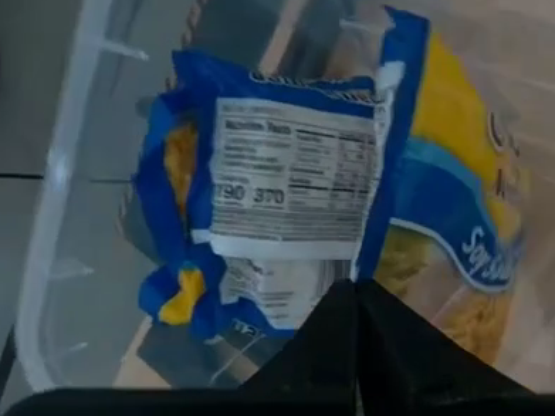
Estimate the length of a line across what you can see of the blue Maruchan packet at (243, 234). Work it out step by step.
Real size ≈ 10.5 cm
Edges: (230, 324), (267, 77)
Apparent size = √((267 − 230)² + (324 − 77)²) = 250 px
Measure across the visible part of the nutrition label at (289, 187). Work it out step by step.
Real size ≈ 5.2 cm
Edges: (286, 240), (296, 107)
Apparent size = √((296 − 286)² + (240 − 107)²) = 133 px
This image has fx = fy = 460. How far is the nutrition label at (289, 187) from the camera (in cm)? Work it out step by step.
Distance = focal length × real size ÷ apparent size = 460 × 5.2 ÷ 133 = 18.0 cm
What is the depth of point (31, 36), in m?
1.535
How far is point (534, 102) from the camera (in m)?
0.229
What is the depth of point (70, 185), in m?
0.162
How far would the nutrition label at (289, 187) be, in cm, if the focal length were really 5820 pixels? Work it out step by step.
Distance = focal length × real size ÷ apparent size = 5820 × 5.2 ÷ 133 = 227.5 cm
